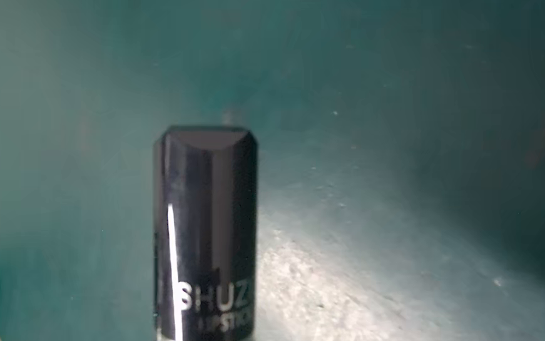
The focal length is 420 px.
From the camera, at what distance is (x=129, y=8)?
0.769ft

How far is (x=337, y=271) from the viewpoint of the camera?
174 mm

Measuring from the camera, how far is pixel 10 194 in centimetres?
30.6

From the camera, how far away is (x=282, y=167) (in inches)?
7.29

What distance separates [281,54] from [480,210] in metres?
0.091

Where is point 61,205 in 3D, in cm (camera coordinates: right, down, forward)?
(-14.6, 2.2, 27.0)

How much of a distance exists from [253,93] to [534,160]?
0.338 ft

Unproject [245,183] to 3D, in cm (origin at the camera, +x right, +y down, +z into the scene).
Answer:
(-0.5, 0.2, 7.2)

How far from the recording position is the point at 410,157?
0.161 meters

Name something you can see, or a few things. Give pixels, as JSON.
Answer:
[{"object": "glossy black lipstick", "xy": [205, 256]}]

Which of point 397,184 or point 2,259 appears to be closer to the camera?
point 397,184

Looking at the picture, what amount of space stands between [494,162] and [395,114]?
0.109ft

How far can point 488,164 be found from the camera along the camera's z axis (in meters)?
0.150

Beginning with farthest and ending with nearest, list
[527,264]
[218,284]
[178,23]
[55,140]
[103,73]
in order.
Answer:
[55,140], [103,73], [178,23], [527,264], [218,284]

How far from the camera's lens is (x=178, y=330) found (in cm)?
7.1

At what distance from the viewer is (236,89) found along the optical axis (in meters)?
0.197

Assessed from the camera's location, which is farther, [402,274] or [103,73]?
[103,73]

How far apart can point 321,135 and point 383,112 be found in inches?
0.98
